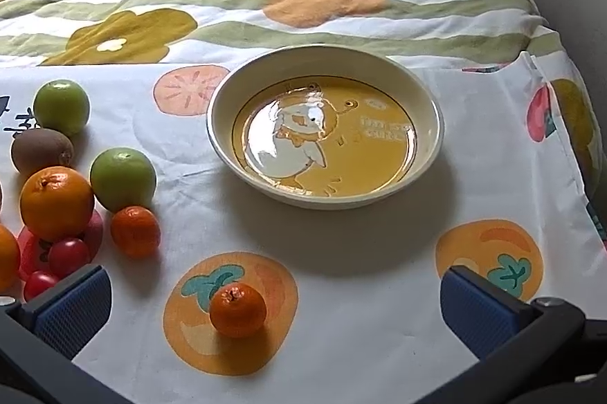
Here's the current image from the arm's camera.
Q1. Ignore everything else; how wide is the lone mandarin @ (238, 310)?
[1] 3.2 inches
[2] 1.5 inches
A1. 2

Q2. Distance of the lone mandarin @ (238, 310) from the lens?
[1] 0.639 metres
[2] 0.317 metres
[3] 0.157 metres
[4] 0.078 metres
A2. 2

